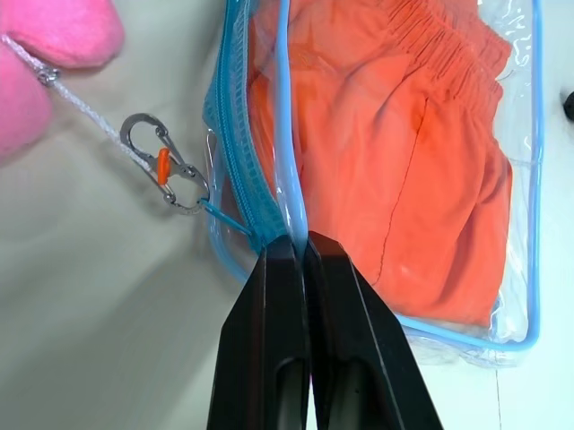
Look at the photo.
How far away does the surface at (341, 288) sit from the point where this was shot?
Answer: Its depth is about 7.0 cm.
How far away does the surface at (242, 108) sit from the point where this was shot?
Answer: Its depth is about 10.0 cm.
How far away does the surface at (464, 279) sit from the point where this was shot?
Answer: Its depth is about 15.5 cm.
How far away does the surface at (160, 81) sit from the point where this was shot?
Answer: Its depth is about 14.4 cm.
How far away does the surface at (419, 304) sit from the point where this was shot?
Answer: Its depth is about 14.5 cm.
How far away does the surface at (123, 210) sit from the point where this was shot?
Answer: Its depth is about 12.9 cm.
